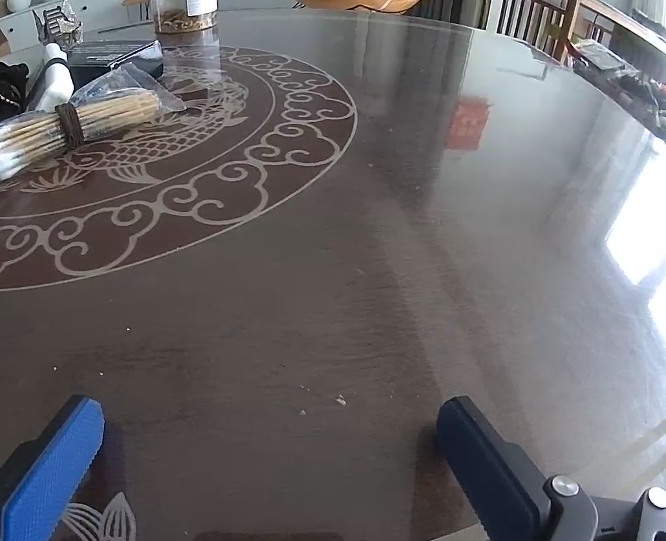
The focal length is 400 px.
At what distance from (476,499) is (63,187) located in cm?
22.5

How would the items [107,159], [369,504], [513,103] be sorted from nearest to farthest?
1. [369,504]
2. [107,159]
3. [513,103]

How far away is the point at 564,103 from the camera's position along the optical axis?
35.6 cm

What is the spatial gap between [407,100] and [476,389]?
0.738 feet

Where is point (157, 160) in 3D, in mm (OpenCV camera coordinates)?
(-92, -60, 193)

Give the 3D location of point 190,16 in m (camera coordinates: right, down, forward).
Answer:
(-0.155, -0.306, 0.380)

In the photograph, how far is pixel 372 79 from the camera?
30.0cm

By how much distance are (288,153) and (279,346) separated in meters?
0.118

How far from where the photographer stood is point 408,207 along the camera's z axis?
7.29 inches

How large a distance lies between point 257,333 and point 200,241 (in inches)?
2.00

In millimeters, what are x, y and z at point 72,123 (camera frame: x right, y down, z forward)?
(-147, -88, 182)

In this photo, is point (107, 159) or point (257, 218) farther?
point (107, 159)

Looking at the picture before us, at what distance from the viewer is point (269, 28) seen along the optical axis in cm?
40.3

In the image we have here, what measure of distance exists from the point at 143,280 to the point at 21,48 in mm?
3129

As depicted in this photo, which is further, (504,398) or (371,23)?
(371,23)

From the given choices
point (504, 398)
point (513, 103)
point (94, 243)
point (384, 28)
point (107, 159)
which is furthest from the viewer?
point (384, 28)

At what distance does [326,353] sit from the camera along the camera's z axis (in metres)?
0.128

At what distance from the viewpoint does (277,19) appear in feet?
1.459

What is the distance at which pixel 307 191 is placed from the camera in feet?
0.605

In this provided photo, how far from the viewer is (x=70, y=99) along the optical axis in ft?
0.628

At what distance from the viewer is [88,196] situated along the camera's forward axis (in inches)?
6.62

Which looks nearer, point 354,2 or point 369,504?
point 369,504

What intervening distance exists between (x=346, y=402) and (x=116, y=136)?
20.6cm
